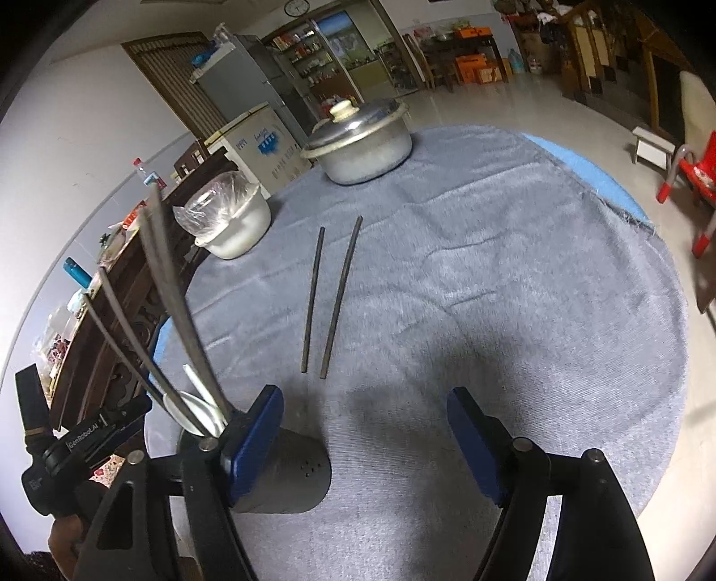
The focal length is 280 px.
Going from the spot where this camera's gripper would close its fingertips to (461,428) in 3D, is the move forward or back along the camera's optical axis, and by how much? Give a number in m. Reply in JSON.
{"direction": "back", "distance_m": 0.039}

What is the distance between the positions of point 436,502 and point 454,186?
1.199 ft

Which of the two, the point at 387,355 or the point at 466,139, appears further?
the point at 466,139

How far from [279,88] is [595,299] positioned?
3.13 metres

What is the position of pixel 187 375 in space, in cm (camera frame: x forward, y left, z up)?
(37.4, 28.6, -9.8)

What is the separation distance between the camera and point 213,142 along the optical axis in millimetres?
1243

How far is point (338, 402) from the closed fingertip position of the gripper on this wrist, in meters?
0.12

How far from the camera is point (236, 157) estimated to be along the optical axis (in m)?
1.39

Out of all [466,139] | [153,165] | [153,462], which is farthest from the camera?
[153,165]

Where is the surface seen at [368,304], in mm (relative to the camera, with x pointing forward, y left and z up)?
(285, -6, 11)

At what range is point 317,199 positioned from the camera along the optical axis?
1.631 feet

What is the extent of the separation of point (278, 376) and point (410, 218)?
24.9 centimetres

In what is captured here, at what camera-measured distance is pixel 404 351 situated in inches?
9.27

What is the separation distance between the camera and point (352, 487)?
18.6cm

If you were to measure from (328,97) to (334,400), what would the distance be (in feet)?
14.86

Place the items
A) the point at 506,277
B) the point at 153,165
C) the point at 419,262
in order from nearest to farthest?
the point at 506,277 < the point at 419,262 < the point at 153,165

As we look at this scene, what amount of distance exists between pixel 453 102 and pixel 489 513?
346.7 centimetres

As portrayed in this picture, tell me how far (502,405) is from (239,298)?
0.40m

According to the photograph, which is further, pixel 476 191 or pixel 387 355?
pixel 476 191

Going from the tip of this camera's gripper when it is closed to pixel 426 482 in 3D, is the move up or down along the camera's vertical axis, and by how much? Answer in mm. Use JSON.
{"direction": "down", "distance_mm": 83}

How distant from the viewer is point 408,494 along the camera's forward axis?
16.6 cm

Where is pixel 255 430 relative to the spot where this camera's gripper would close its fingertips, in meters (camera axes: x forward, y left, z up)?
(-0.047, 0.037, -0.003)

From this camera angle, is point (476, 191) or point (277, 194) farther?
point (277, 194)

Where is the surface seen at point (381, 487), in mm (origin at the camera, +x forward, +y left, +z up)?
(178, -14, -130)

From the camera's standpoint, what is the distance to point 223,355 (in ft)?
1.16

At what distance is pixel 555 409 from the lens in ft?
0.50

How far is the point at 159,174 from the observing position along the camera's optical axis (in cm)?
141.5
